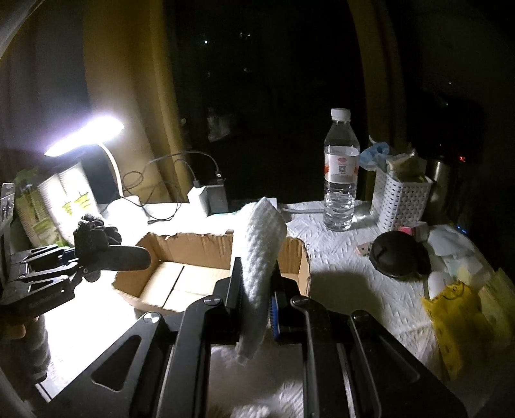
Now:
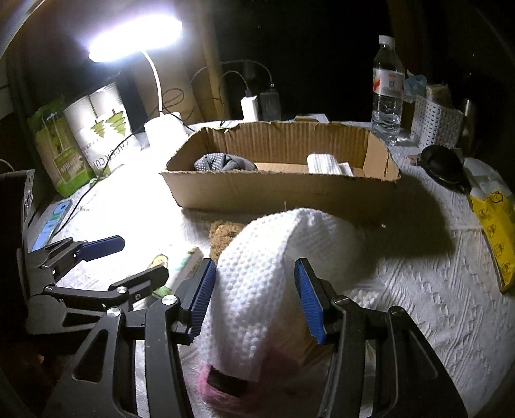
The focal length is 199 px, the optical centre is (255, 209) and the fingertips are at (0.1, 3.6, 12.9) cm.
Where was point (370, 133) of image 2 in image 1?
[304, 242]
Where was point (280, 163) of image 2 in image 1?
[215, 268]
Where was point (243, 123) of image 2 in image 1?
[180, 233]
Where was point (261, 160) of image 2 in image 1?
[200, 264]
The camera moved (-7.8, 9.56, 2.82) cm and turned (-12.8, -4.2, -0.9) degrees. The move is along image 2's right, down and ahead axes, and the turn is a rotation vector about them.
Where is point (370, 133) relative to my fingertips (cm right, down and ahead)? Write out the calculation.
Match in image 1: (304, 242)
Lens distortion: too large to triangulate
Estimated depth ≈ 22.6 cm
Right of the camera ≈ 16.0 cm
Down from the camera ≈ -10.5 cm
Offset = (right, down, depth) - fingertips = (16.0, -10.5, 22.6) - (0.1, 3.6, 12.9) = (15.9, -14.1, 9.7) cm
Between the fingers? no
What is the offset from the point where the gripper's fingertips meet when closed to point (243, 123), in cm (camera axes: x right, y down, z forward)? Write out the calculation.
Match in image 1: (180, 233)
Lens distortion: too large to triangulate
Estimated depth ≈ 27.5 cm
Right of the camera ≈ -1.7 cm
Down from the camera ≈ -12.8 cm
Offset = (right, down, depth) - fingertips = (-1.7, -12.8, 27.5) - (0.1, 3.6, 12.9) = (-1.8, -16.4, 14.6) cm
Between the fingers? no
